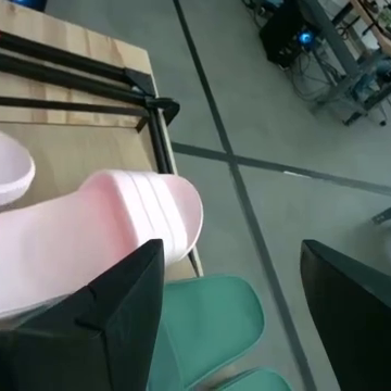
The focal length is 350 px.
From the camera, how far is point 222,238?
72.38 inches

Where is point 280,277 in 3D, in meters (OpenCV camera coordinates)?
(0.466, 0.446, 1.910)

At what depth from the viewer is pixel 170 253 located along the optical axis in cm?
32.2

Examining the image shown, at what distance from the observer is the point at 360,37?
9.943 ft

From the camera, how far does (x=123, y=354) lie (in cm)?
6.7

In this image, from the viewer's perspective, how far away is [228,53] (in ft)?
9.818

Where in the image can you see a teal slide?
(210,315)

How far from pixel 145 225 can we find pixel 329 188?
103.89 inches

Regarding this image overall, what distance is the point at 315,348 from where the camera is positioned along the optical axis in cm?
177.5

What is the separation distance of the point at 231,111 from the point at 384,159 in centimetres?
209.4

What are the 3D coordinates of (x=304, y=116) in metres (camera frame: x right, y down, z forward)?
(0.987, -0.711, 3.143)

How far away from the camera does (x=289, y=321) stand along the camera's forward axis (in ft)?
5.824

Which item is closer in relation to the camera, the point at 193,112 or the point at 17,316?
the point at 17,316

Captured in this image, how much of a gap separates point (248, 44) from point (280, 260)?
7.413ft

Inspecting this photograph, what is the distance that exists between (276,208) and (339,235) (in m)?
0.577

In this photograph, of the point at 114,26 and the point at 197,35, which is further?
the point at 197,35

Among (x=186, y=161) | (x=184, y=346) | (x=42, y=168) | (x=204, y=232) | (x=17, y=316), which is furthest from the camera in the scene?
(x=186, y=161)

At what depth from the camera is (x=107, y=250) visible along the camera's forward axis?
1.006 feet
